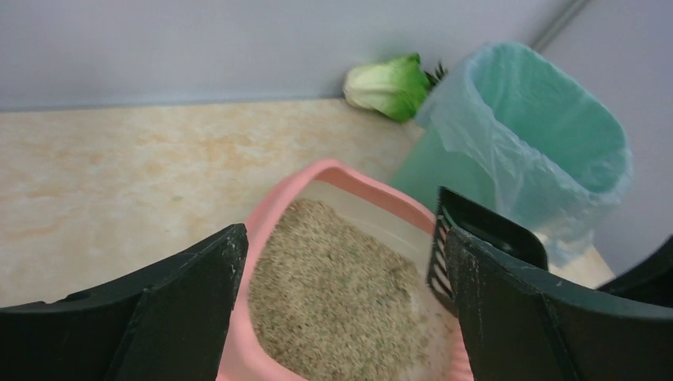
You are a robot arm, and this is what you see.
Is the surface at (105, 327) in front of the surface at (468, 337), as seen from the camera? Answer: yes
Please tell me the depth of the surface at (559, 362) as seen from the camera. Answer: 6.9 centimeters
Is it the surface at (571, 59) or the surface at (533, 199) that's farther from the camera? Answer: the surface at (571, 59)
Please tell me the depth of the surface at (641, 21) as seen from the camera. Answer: 63.5 centimeters
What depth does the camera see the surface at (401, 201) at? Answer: 41.5 centimeters
